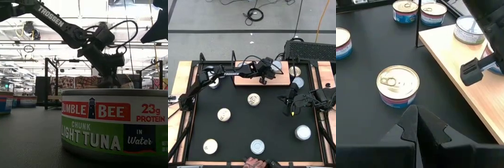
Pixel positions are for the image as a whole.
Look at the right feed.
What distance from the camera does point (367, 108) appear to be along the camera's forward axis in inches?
11.93

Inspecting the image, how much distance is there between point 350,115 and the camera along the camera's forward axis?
0.288 metres

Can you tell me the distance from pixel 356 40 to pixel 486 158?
0.473 meters

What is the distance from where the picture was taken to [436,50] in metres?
0.376

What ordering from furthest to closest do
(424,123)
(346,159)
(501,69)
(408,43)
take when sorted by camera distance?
(408,43)
(501,69)
(424,123)
(346,159)

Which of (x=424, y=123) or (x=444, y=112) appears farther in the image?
(x=444, y=112)

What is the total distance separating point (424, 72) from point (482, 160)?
35.4cm

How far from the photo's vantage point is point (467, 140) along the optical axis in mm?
64

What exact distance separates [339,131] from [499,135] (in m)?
0.277

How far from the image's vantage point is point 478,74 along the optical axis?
0.253 m

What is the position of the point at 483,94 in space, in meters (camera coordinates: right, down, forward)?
(0.121, 0.020, 0.304)

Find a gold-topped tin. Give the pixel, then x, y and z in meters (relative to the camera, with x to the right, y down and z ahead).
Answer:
(398, 85), at (-0.043, 0.002, 0.297)

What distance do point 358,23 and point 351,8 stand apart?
9.8 centimetres

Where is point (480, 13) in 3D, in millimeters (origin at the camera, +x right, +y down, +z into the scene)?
(83, -96, 216)

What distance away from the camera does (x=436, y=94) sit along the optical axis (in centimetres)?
34.8

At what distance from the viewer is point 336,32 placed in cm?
38.1

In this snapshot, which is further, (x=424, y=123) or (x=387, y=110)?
(x=387, y=110)

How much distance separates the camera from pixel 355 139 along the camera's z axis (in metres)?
0.262
